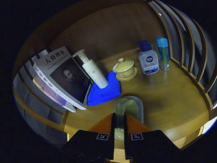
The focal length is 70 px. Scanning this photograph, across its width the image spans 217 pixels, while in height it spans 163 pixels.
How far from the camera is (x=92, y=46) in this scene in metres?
0.283

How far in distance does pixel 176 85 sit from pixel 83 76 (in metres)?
0.363

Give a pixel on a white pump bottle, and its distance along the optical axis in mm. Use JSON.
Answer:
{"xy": [92, 70], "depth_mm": 248}

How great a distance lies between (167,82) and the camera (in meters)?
0.181

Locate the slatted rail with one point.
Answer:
(42, 99)

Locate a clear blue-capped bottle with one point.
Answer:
(163, 54)

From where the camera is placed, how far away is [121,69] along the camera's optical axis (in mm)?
244

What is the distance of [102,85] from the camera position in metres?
0.283

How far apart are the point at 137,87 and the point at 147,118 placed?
121mm

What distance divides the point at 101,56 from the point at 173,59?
315 millimetres

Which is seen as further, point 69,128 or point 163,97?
point 69,128

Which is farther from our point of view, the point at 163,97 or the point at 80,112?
the point at 80,112

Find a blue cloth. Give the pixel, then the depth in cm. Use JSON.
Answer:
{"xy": [103, 90], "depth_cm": 26.8}

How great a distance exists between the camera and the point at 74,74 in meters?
0.279

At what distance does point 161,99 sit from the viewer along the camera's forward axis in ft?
0.513

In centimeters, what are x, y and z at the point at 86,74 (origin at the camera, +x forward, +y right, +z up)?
(35.5, -10.9, 3.8)

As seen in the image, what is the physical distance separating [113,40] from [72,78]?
0.759 feet

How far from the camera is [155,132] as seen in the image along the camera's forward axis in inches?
1.99

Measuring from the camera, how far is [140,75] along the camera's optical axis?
263mm

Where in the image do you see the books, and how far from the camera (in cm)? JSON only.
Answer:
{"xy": [63, 77], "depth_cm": 22.2}

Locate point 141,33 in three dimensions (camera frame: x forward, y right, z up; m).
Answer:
(0.209, 0.114, 0.216)

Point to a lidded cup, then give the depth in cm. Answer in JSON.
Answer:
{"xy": [124, 67], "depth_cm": 24.0}
